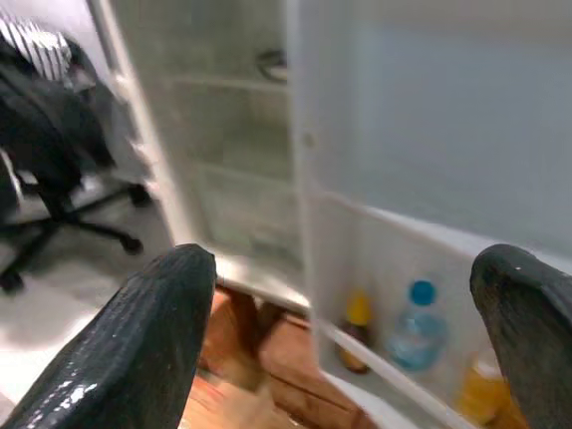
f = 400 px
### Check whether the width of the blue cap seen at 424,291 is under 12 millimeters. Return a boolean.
False

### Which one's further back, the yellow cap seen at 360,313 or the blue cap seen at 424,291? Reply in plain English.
Looks like the yellow cap.

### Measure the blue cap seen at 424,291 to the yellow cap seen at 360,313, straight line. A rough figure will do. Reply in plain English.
Best guess: 121 millimeters.

